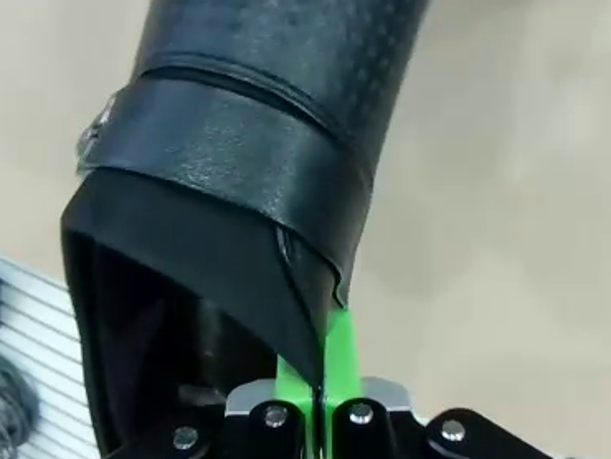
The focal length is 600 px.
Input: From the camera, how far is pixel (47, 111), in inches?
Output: The camera is 17.8 in from pixel (47, 111).
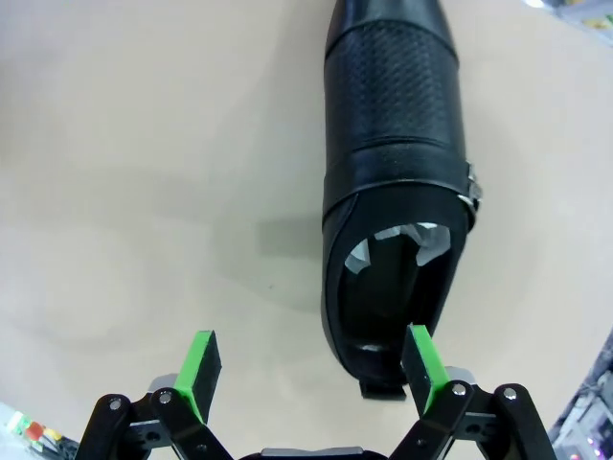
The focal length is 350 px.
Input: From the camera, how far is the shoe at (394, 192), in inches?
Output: The camera is 5.7 in from the shoe at (394, 192).
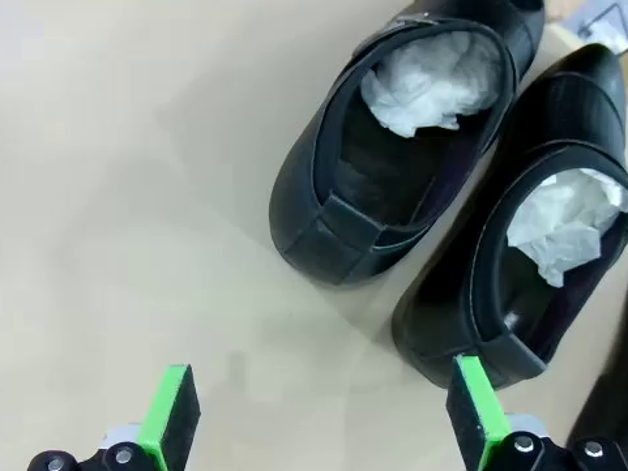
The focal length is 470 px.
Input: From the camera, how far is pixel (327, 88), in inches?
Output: The camera is 11.0 in from pixel (327, 88).
